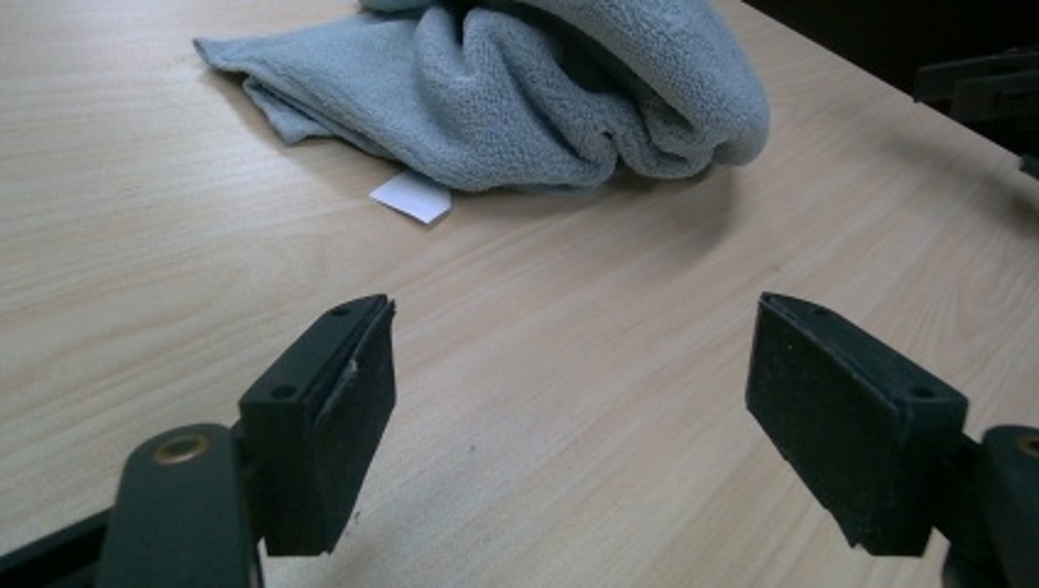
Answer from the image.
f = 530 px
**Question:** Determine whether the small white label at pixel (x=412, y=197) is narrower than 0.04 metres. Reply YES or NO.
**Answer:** YES

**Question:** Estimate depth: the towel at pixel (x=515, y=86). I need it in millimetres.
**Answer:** 218

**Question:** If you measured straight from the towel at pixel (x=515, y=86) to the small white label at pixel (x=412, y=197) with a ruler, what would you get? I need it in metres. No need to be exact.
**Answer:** 0.06

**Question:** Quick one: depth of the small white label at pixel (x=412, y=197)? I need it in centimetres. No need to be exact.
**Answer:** 22

